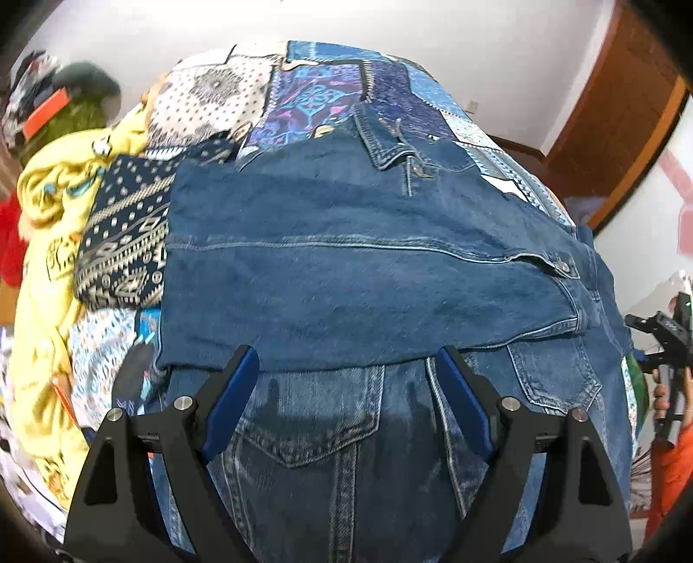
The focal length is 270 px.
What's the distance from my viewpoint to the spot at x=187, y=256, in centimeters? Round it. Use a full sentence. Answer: In camera coordinates, the spot at x=187, y=256 has a depth of 20 cm.
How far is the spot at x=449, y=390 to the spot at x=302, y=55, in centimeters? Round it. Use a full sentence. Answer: Between the spot at x=449, y=390 and the spot at x=302, y=55, the distance is 69 cm.
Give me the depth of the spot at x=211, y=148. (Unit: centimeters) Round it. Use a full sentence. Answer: Seen from the camera, the spot at x=211, y=148 lies at a depth of 33 cm.
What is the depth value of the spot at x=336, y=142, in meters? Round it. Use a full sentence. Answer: Along the camera's viewing axis, the spot at x=336, y=142 is 0.26 m out.
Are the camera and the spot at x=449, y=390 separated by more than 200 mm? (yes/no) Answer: No
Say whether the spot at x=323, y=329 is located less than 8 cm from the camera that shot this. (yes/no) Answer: No
